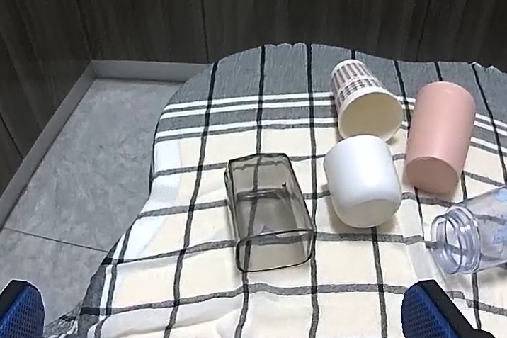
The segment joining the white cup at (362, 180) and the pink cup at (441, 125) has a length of 0.12 metres.
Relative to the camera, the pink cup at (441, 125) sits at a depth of 0.40 metres.
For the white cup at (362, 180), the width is 0.06 metres.
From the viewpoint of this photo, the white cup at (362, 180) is 0.37 metres away.
